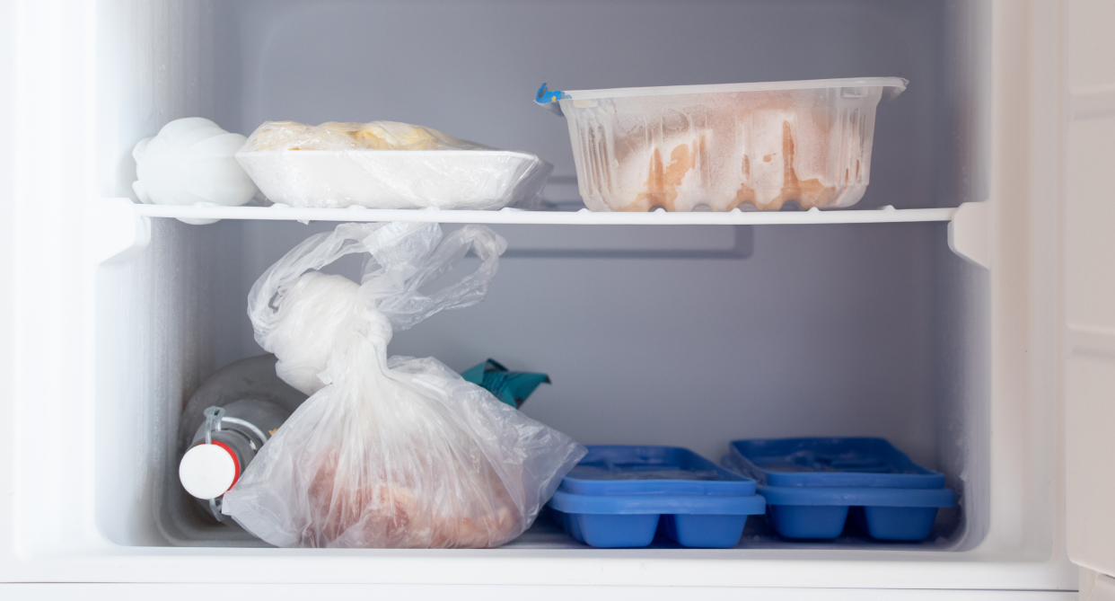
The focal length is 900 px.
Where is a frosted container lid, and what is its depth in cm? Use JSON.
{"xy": [668, 91], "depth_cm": 45.7}
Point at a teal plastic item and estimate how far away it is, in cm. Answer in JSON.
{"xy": [505, 382], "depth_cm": 57.3}
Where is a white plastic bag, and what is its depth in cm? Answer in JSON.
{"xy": [386, 407], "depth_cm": 46.7}
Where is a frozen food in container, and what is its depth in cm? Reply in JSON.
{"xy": [723, 144], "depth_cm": 46.0}
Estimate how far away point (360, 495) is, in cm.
45.6
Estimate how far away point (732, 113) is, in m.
0.457
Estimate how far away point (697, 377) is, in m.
0.630
